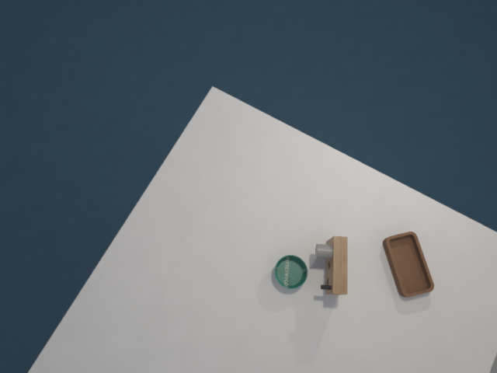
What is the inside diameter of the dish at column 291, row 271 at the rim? 7 centimetres
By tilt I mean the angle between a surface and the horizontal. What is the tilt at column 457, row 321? 0°
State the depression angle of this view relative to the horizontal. 75°
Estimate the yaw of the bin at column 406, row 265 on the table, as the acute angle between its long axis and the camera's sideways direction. 76°
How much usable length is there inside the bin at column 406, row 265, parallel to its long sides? 13 centimetres
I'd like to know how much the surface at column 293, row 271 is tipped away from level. 0°
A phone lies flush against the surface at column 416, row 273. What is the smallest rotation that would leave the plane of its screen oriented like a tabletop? 0°
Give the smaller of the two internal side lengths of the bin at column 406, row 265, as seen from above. 6 centimetres
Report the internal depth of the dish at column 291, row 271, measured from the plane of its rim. 3 centimetres
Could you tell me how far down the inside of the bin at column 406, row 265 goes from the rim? 2 centimetres
